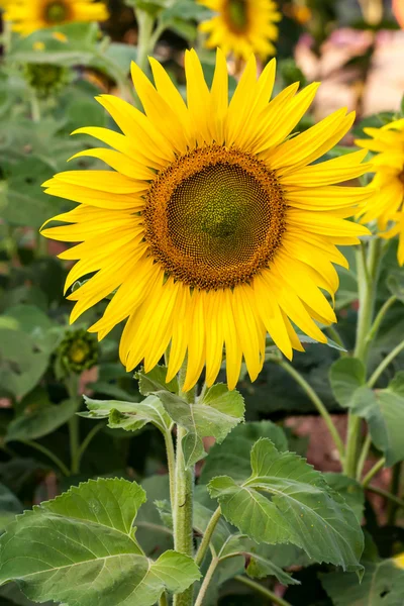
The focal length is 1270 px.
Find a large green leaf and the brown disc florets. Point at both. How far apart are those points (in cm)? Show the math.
Large green leaf: pixel (291, 507), depth ≈ 75.2 cm
Brown disc florets: pixel (214, 217), depth ≈ 76.4 cm
Difference across the image ≈ 17.8 cm
Depth difference = 76.4 − 75.2 = 1.2 cm
Straight-line distance = √(difference across the image² + depth difference²) = √(17.8² + 1.2²) = 17.8 cm
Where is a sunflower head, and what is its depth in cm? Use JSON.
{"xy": [209, 220], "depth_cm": 76.6}
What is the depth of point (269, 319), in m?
0.76
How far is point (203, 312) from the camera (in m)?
0.77
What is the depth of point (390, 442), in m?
0.90
